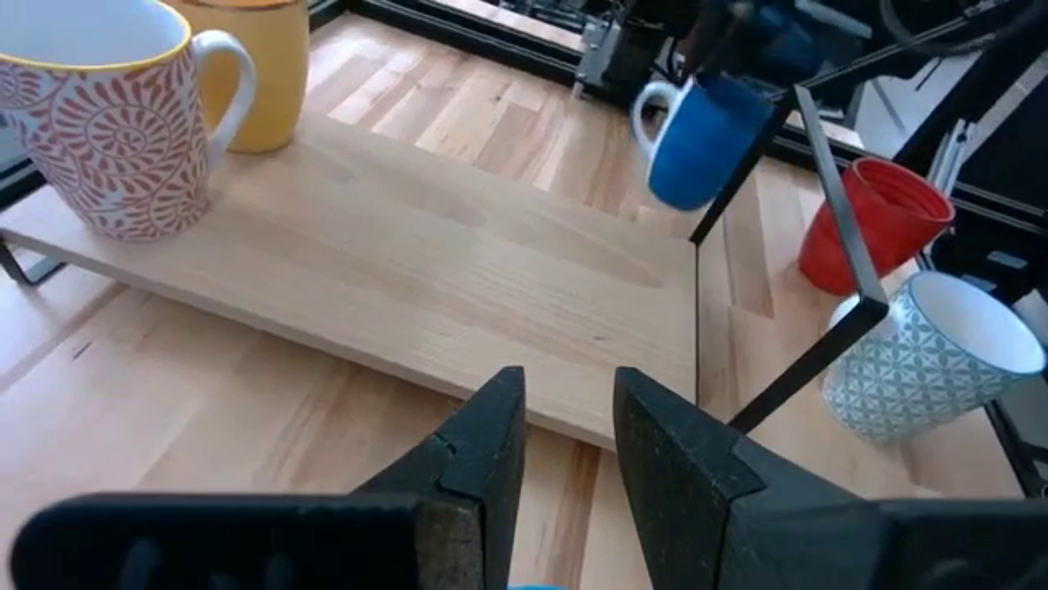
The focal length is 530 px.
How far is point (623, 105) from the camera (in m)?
0.67
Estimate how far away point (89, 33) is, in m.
0.26
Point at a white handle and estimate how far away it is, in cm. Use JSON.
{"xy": [213, 41], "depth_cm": 27.1}
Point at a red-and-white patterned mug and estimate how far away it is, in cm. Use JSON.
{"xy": [67, 76], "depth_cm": 21.6}
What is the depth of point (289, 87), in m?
0.35
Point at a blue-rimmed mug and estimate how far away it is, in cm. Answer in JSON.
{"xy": [952, 351], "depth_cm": 31.2}
